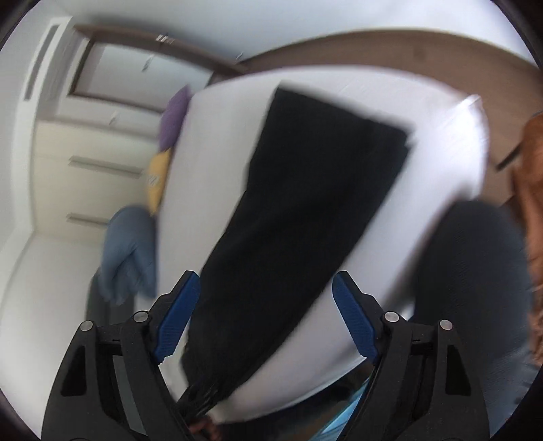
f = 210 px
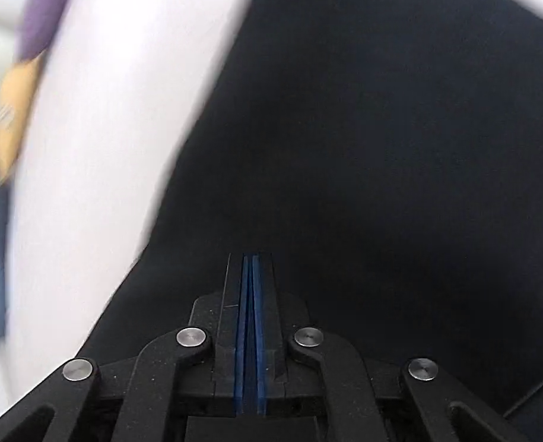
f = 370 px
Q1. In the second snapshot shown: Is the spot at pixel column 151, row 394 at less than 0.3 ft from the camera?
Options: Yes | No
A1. Yes

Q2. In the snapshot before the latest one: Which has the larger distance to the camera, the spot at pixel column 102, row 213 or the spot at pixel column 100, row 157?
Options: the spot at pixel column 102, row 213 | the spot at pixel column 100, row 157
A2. the spot at pixel column 102, row 213

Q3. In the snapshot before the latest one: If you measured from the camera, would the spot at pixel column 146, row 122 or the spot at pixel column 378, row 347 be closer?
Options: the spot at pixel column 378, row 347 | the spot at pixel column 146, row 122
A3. the spot at pixel column 378, row 347

